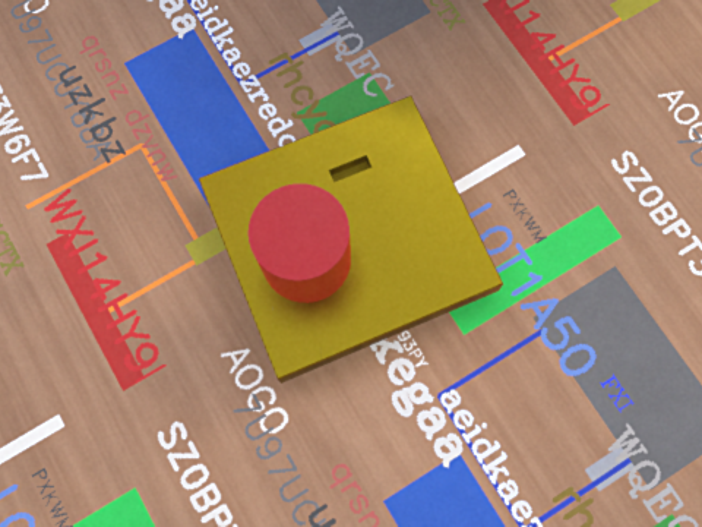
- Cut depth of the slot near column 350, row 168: 0.006 metres
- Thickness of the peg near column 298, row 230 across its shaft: 0.032 metres
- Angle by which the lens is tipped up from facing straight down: 16 deg
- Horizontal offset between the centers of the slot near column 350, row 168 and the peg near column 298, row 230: 0.037 metres
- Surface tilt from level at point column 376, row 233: 0 deg
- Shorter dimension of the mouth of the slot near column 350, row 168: 0.005 metres
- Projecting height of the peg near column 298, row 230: 0.032 metres
